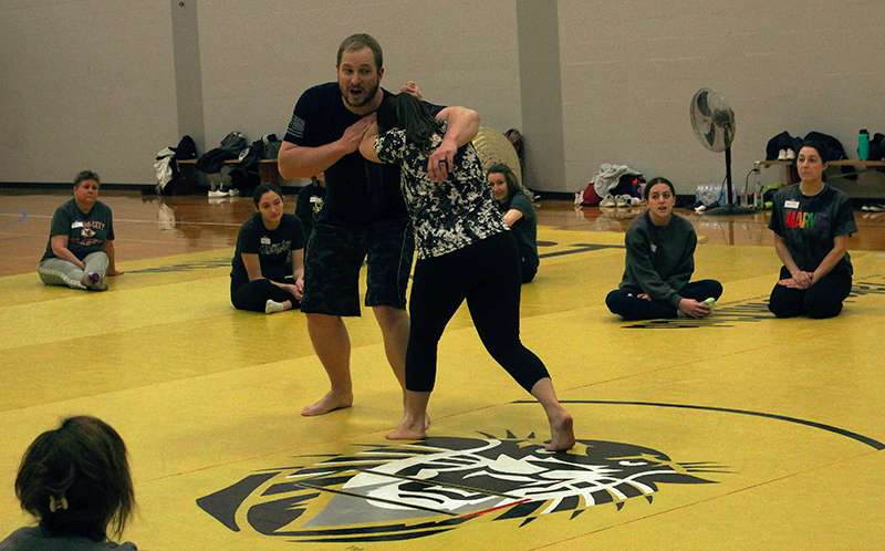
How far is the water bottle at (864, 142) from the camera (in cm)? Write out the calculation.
Edge pixels: (864, 128), (862, 160)
Actual size ≈ 34.0 cm
Size in pixels = √((864 − 862)² + (160 − 128)²) = 32 px
Focal length ≈ 1380 px
Depth = focal length × actual size ÷ size in pixels = 1380 × 34.0 ÷ 32 = 1466.2 cm
